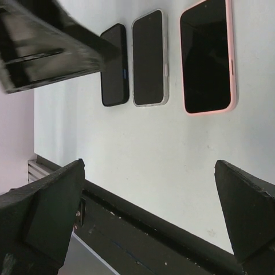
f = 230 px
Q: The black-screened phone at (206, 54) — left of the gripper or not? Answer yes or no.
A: No
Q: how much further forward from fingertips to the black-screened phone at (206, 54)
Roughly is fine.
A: Around 7 in
